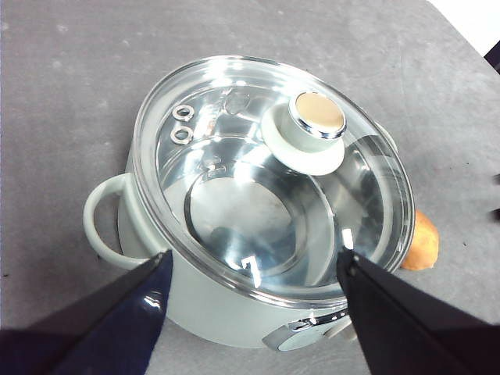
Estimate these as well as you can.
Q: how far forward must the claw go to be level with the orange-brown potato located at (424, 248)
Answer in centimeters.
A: 24.9 centimeters
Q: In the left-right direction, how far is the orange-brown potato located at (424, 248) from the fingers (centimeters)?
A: Right: 19.6 centimeters
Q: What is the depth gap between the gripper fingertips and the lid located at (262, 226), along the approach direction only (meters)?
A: 0.238 meters
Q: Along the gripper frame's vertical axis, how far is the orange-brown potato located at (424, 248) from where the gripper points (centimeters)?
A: Down: 13.9 centimeters
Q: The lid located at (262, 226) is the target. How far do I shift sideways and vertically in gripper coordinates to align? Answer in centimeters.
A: Right: 0.8 centimeters, down: 10.5 centimeters
